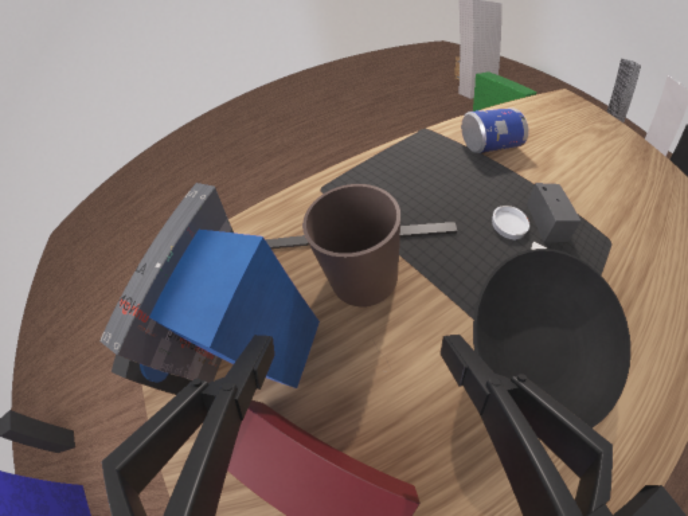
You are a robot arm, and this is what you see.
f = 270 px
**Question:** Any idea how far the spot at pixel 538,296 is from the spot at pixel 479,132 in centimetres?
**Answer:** 27.5

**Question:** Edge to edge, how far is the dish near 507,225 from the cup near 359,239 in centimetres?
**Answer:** 14.5

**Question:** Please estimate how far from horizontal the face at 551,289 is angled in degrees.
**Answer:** 40

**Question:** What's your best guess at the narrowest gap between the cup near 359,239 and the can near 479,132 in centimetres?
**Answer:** 25.1

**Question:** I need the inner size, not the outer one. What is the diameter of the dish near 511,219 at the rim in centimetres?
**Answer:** 4.8

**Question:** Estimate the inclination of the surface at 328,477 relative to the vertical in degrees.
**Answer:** 90

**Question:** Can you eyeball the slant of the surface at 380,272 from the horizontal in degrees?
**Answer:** 88

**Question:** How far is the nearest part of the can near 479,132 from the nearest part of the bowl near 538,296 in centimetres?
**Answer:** 22.3

